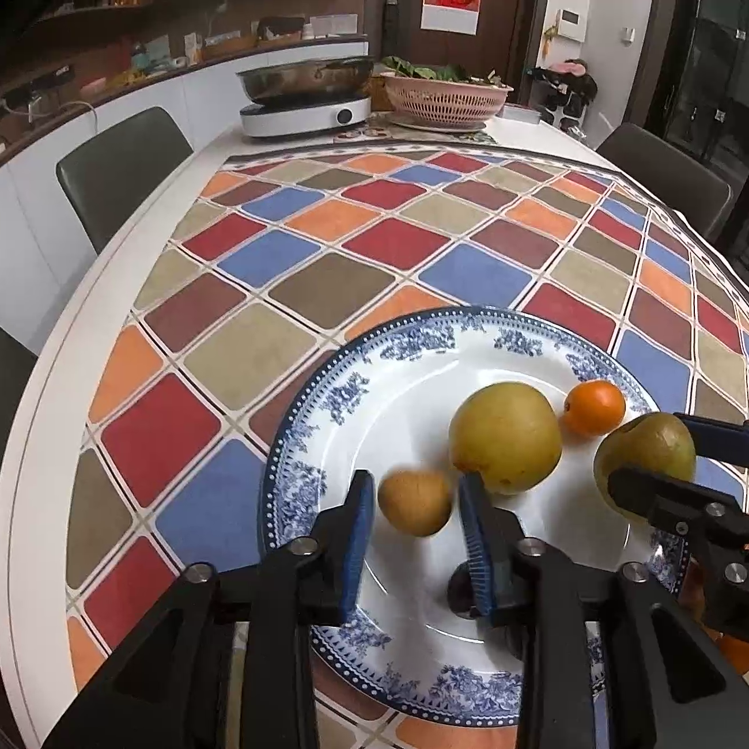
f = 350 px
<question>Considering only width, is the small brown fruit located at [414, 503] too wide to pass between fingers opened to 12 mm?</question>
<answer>Yes.</answer>
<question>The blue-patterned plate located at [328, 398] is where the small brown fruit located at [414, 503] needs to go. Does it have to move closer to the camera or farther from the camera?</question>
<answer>farther</answer>
